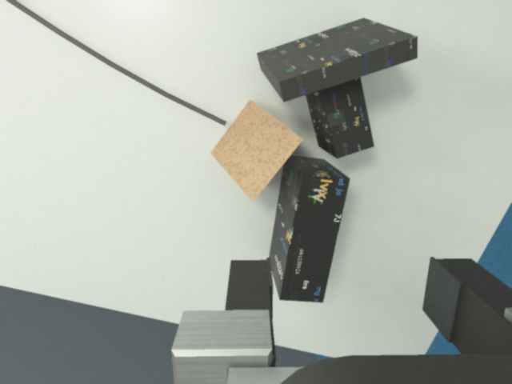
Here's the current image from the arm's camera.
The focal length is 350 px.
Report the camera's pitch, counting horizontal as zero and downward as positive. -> 72 degrees.
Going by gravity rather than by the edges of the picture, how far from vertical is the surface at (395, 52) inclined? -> 72 degrees.
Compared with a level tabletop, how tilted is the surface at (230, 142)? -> 57 degrees.
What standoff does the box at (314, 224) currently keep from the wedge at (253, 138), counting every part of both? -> 1.8 centimeters.
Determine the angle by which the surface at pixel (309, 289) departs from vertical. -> 90 degrees.
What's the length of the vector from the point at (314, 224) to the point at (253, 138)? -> 11.3 centimeters.
